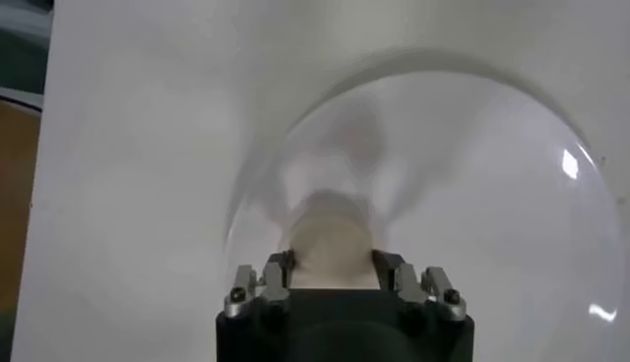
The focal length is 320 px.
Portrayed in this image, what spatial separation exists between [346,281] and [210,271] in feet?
0.358

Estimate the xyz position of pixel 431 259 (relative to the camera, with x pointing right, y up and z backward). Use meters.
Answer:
(0.094, -0.064, -0.267)

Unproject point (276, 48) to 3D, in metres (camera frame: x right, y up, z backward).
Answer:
(-0.033, 0.103, -0.247)

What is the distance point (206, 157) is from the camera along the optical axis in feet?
0.816

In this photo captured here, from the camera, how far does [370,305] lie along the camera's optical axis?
0.153 m

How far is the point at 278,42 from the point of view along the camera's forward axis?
0.809 feet

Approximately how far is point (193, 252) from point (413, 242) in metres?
0.177

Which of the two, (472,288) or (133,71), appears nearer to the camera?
(133,71)

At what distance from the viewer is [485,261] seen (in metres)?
0.271

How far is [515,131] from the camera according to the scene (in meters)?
0.251

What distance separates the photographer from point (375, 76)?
25.6 cm

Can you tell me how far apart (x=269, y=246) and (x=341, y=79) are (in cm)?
14.1

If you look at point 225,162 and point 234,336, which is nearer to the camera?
point 234,336

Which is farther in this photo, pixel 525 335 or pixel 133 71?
pixel 525 335

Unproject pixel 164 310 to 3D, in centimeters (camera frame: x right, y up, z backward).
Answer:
(-12.3, -10.2, -25.5)

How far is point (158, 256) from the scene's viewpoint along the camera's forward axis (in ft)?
0.824

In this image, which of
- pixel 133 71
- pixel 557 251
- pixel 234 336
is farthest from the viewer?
pixel 557 251

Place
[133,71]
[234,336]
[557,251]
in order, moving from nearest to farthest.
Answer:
[234,336] < [133,71] < [557,251]

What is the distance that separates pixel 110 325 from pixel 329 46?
278mm

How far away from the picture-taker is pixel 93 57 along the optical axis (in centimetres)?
23.5

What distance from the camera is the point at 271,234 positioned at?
9.58 inches

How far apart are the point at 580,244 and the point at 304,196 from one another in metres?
0.236

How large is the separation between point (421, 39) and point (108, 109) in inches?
9.75
